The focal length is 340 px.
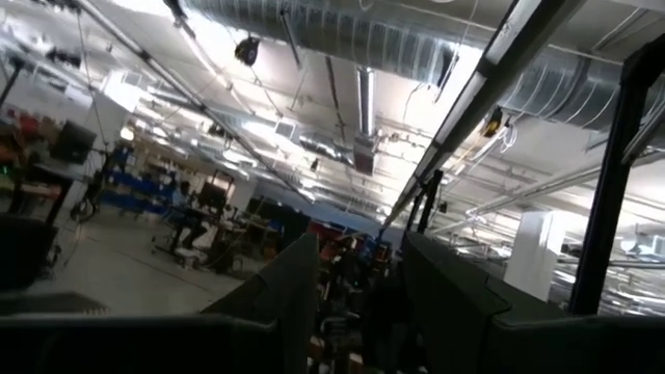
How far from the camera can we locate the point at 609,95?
6.636 ft

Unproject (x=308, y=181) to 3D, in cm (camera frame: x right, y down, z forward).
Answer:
(-46.1, -14.8, 585.9)

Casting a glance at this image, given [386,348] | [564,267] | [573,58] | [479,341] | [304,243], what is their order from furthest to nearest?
[564,267]
[573,58]
[386,348]
[304,243]
[479,341]

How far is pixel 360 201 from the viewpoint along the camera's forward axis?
578.4cm

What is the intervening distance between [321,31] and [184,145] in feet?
14.027

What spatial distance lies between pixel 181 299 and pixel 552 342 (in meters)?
4.647

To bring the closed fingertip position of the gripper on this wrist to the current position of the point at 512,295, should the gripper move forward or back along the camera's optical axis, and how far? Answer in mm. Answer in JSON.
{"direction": "back", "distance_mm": 44}

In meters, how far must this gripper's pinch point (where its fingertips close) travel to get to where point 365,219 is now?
5.662

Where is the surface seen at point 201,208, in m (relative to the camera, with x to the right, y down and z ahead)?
(-2.261, 0.313, 5.681)

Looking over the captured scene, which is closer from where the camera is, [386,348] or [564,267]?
[386,348]

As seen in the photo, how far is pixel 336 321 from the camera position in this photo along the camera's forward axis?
49.7 cm

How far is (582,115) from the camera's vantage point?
86.10 inches

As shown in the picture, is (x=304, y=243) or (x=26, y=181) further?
(x=26, y=181)

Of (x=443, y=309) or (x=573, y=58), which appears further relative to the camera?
(x=573, y=58)

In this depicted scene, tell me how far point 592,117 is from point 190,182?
545.6 cm

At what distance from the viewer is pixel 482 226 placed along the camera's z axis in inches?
215.39

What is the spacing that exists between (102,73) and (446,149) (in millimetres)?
4878

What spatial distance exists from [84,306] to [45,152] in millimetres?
1707

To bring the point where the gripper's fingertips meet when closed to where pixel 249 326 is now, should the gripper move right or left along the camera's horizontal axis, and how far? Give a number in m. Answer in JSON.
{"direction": "left", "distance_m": 0.021}

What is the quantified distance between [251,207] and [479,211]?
3.787m

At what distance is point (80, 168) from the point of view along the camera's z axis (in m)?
3.881

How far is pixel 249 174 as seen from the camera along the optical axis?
587.3cm

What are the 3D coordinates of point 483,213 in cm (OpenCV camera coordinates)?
(242.8, 38.6, 546.1)

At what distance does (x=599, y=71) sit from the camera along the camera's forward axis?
1996mm

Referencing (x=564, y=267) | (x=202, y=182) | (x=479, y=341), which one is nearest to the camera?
(x=479, y=341)

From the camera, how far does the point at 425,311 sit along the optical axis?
3.41 inches

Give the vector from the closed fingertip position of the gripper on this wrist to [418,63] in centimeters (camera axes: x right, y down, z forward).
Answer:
(55.8, -87.5, 216.8)
